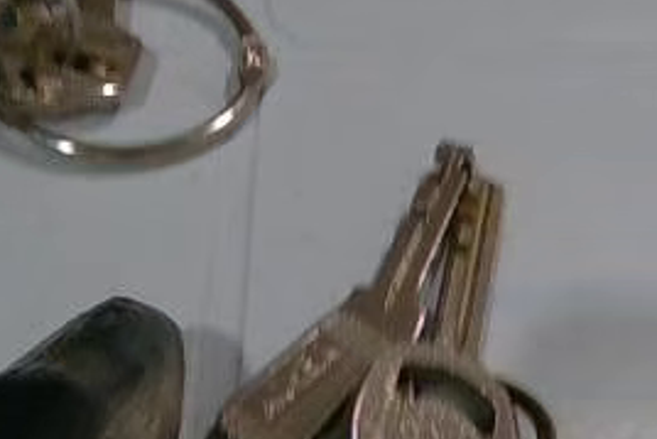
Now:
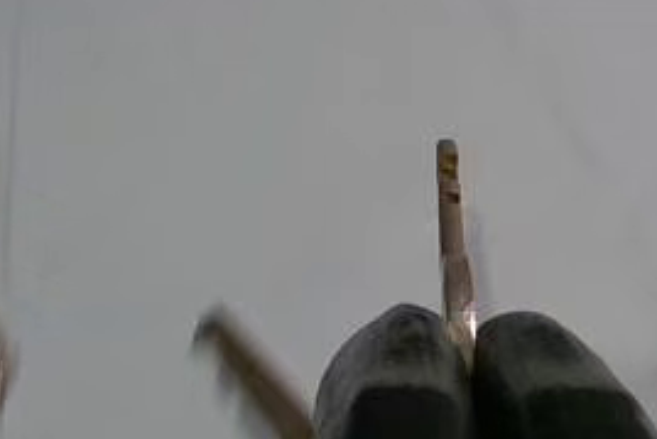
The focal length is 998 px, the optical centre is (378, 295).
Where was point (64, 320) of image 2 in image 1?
[324, 41]
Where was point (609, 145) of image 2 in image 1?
out of view
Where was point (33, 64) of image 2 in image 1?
out of view
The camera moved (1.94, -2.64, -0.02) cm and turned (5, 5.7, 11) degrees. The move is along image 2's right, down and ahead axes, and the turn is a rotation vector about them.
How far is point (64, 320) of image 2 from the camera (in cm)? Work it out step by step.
In image 1: (324, 41)
Lens distortion: small
With the camera's turn undone = (324, 41) rotated by (-5, -5.7, -11) degrees = (187, 153)
Parallax in y = 153 - 320 = -167 px
Pixels from centre = 153 - 295 = -142 px
Depth = (focal length × move down - pixels from centre × move ahead) / parallax = (998 × (-2.64) - (-142) × (-0.02)) / (-167) = (-2634.72 - 2.84) / (-167) = -2637.56 / (-167) = 15.8 cm
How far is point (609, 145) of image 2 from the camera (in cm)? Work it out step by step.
In image 1: out of view, so can't triangulate
Depth by eye ≈ 20.0 cm
